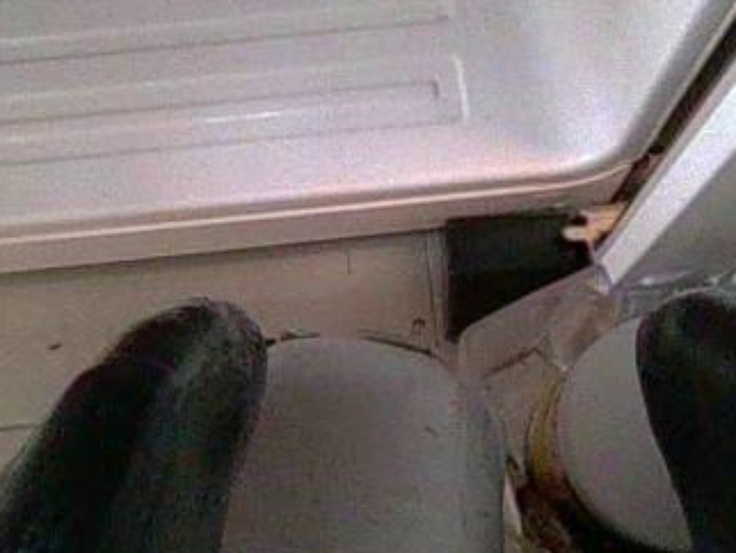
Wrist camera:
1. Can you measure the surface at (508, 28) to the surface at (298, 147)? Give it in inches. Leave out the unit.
4.5
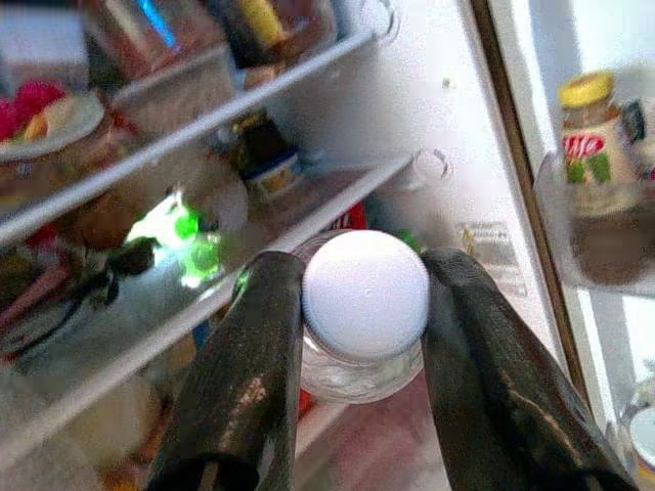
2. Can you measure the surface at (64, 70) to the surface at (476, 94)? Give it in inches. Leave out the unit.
15.7
